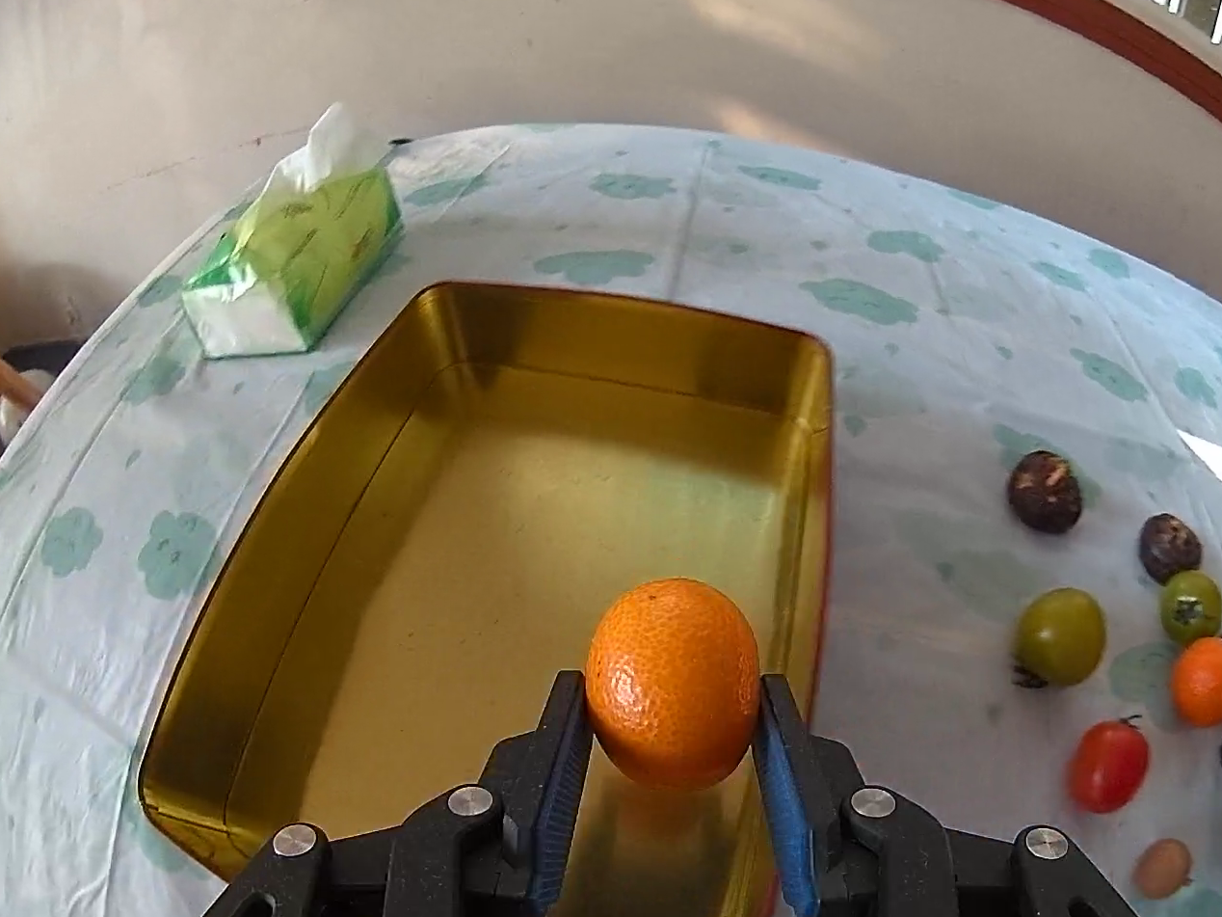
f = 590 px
<question>If I drag the green tissue pack straight away from the orange near (674, 654), which way does it move in the image, right or left?</question>
<answer>Left.</answer>
<question>A robot reported the orange near (674, 654) as the less distant object compared with the green tissue pack. Was that report accurate?</question>
<answer>Yes.</answer>
<question>After mirroring the image left-to-right, which would appear higher, the green tissue pack or the orange near (674, 654)?</question>
<answer>The green tissue pack.</answer>
<question>After turning the picture upside down, would the green tissue pack end up nearer the top edge than the orange near (674, 654)?</question>
<answer>No.</answer>
<question>Should I tell a person facing the camera to turn to their left from the orange near (674, 654) to find the green tissue pack?</question>
<answer>No.</answer>
<question>If the green tissue pack and the orange near (674, 654) were towed in a line straight toward the camera, would the orange near (674, 654) be in front?</question>
<answer>Yes.</answer>
